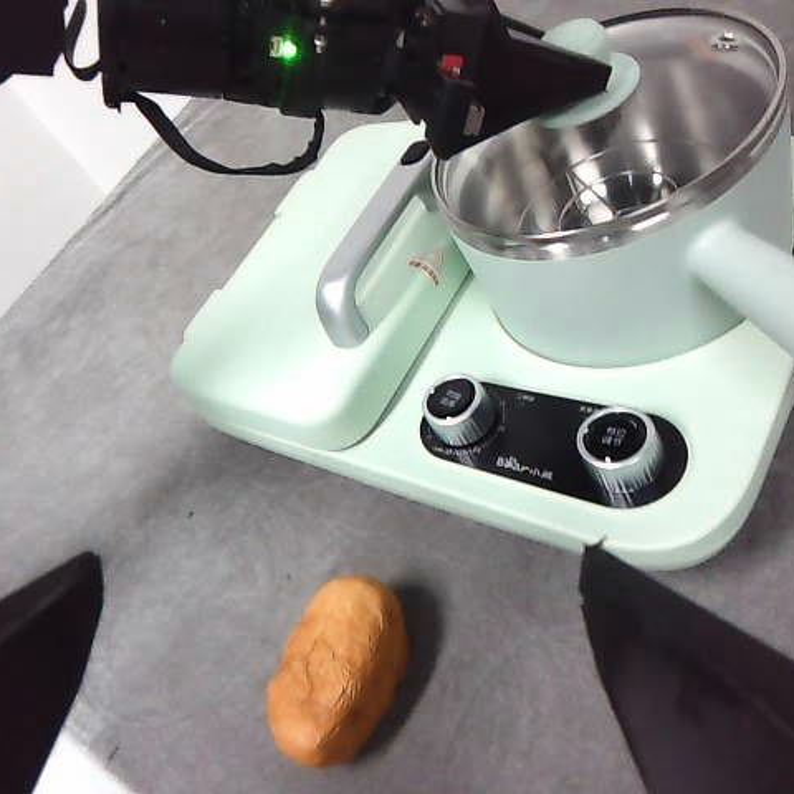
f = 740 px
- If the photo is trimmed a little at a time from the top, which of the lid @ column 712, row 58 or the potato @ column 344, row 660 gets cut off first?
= the lid
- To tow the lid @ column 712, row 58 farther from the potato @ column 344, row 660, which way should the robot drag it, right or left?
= right
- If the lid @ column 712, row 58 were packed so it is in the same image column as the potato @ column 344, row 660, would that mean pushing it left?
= yes
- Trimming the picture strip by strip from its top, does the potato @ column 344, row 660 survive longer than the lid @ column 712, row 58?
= yes
